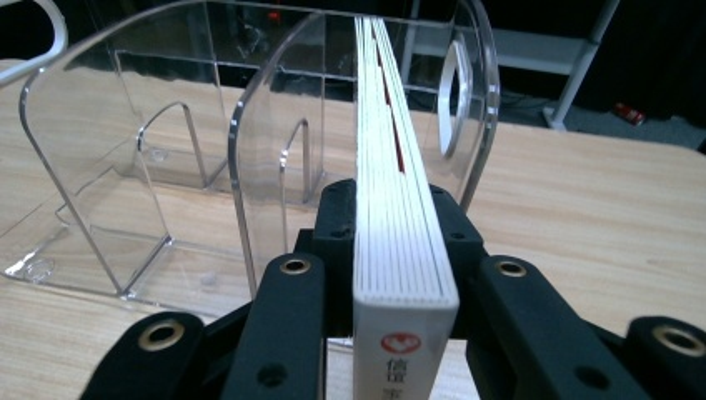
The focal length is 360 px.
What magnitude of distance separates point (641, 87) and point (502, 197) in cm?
200.6

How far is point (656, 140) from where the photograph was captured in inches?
64.54

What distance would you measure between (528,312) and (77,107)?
0.179 metres

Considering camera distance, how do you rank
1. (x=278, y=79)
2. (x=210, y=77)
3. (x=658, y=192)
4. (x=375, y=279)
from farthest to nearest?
1. (x=658, y=192)
2. (x=210, y=77)
3. (x=278, y=79)
4. (x=375, y=279)

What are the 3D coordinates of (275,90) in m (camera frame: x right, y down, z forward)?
(-0.033, -0.047, 0.155)

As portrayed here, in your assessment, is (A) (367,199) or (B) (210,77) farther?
(B) (210,77)

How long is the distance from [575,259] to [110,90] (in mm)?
289

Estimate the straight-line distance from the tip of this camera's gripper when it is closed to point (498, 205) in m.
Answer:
0.199

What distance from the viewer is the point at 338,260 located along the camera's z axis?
3.18 inches

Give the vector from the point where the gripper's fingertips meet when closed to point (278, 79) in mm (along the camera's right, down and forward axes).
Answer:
(-41, -59, 44)

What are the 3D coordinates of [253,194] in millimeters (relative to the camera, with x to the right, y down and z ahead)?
(-39, -2, 144)

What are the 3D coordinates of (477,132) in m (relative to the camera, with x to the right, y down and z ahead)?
(0.039, -0.021, 0.113)

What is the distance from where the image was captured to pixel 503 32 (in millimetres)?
1503

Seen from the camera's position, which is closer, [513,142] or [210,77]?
[210,77]

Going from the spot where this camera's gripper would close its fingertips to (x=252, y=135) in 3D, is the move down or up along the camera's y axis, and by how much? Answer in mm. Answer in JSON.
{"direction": "up", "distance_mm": 30}

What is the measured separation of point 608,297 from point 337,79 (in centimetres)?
22.3

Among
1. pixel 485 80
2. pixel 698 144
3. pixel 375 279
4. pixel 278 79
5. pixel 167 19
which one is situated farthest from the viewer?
pixel 698 144

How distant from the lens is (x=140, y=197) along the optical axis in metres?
0.198

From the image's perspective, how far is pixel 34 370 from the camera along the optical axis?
174mm

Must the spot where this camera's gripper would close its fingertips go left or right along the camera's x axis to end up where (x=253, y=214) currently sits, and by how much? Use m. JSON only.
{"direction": "left", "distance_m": 0.049}

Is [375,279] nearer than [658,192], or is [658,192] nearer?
[375,279]

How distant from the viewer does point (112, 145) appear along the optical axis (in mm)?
173

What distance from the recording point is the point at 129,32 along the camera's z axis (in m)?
0.171

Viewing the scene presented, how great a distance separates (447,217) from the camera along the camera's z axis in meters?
0.087

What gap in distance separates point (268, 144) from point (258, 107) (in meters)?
0.022

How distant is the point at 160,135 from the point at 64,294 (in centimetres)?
16.7

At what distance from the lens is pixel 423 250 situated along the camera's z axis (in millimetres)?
73
